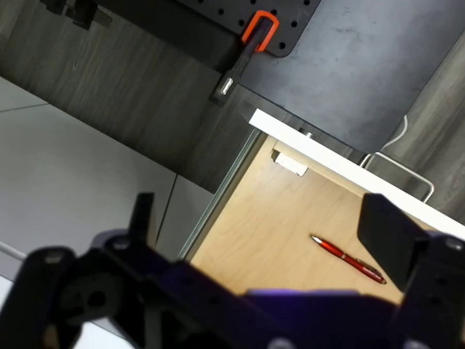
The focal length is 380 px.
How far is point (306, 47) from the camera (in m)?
0.431
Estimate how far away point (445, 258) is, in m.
0.106
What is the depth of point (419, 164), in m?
1.196
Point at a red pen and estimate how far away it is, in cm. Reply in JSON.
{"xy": [357, 263], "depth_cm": 55.3}
